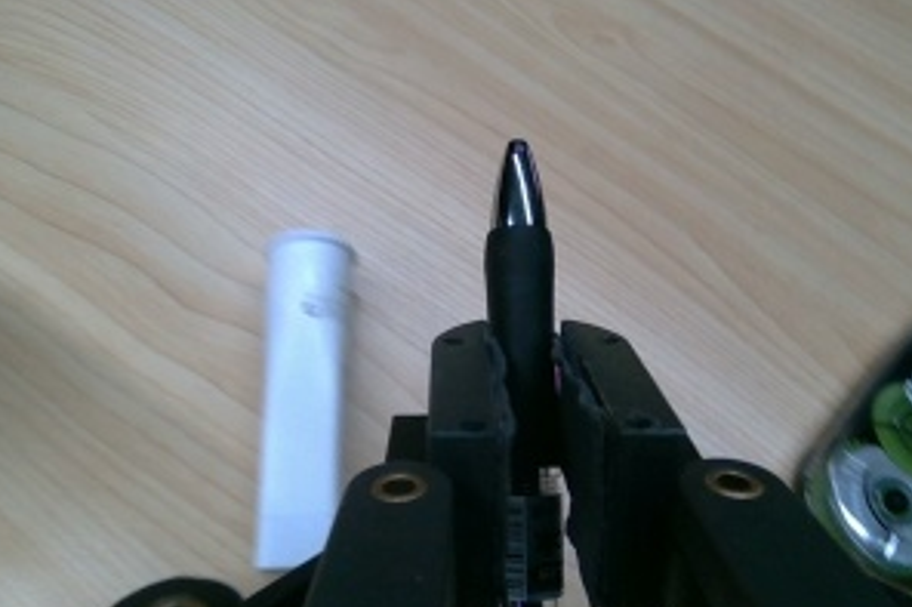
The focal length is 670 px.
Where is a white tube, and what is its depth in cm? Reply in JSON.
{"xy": [312, 257], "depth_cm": 18.1}
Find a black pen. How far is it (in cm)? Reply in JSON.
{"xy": [519, 248], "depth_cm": 9.5}
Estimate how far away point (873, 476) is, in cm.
19.1
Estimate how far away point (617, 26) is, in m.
0.275
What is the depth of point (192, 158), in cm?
21.8
